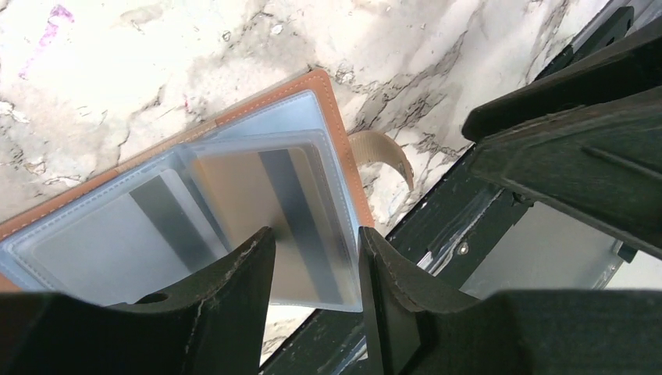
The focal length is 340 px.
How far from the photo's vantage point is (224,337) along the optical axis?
81mm

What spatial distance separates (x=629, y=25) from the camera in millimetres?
331

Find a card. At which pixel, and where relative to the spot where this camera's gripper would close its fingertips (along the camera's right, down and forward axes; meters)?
(269, 212), offset (-0.021, -0.010, -0.001)

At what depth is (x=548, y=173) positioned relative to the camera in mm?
118

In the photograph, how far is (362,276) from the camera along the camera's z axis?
138 millimetres

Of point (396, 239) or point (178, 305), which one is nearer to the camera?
point (178, 305)

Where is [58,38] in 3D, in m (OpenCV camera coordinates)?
(-0.091, -0.051, 0.111)

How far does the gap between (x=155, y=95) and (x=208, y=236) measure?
68 millimetres

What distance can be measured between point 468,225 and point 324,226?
0.643 ft

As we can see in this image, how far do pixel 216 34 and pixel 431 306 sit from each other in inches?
5.13

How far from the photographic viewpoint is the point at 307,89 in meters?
0.17

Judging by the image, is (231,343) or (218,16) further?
(218,16)

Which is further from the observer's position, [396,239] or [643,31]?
[396,239]

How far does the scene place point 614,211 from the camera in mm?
119

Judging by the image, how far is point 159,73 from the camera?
130 mm

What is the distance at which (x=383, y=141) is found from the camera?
201 millimetres

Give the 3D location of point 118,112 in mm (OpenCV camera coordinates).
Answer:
(-82, -30, 127)
